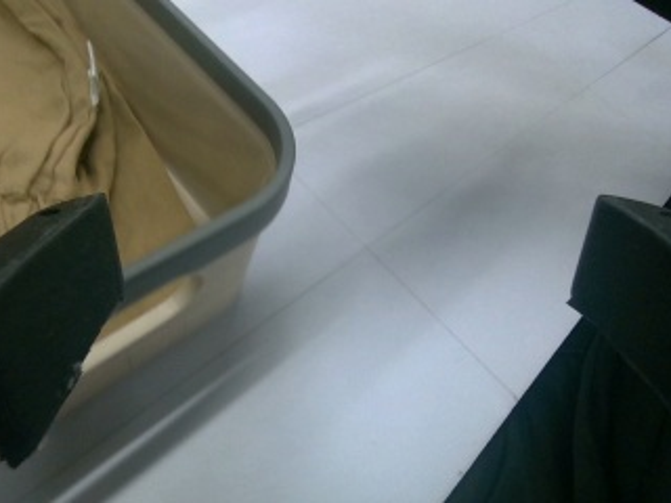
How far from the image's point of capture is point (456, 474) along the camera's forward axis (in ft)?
0.633

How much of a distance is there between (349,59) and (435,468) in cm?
28.1

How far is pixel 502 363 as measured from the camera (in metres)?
0.231

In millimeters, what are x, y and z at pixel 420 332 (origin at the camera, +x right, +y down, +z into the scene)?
(42, 40, 227)

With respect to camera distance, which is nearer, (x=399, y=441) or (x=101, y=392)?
(x=101, y=392)

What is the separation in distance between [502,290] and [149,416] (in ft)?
0.626

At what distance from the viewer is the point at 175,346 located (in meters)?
0.189

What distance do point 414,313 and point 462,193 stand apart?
100mm

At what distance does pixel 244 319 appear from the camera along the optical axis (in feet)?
0.670

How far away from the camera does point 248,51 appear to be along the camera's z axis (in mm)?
315

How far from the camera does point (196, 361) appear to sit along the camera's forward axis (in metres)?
0.188

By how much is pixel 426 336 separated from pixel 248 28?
256mm

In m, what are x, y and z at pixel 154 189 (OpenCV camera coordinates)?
(-0.087, -0.030, 0.214)

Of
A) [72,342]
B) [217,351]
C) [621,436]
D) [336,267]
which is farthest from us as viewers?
[621,436]

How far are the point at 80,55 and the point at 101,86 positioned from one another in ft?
0.063

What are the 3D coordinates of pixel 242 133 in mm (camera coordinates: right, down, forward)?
(-36, -45, 171)

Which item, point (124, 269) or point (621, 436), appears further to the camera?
point (621, 436)

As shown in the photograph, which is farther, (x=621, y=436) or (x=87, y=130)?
(x=621, y=436)

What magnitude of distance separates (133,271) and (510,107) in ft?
1.102

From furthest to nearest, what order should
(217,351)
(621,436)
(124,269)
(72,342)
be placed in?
(621,436), (217,351), (124,269), (72,342)

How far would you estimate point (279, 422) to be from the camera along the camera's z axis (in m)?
0.184

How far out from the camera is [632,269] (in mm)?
78

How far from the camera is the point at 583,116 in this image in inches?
15.17
